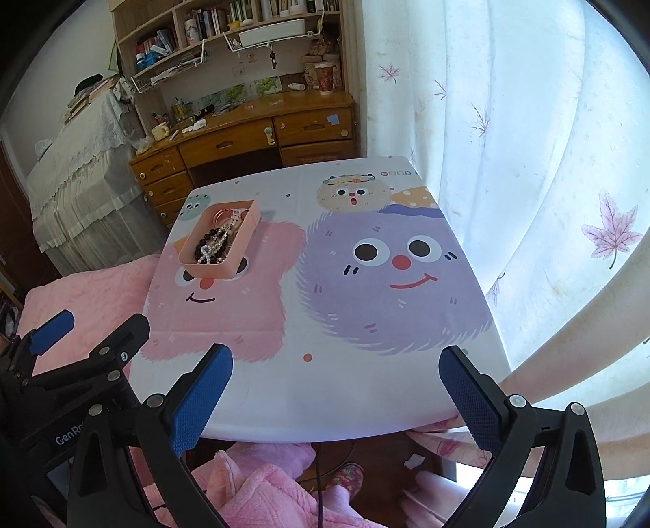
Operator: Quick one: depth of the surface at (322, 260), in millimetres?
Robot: around 449 millimetres
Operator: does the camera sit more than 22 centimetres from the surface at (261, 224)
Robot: yes
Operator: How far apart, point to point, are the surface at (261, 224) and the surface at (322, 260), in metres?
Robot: around 0.179 metres
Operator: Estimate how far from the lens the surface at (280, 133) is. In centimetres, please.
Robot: around 93.8 centimetres
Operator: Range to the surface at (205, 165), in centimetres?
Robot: around 102.1 centimetres
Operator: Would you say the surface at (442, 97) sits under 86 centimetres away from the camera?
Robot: yes
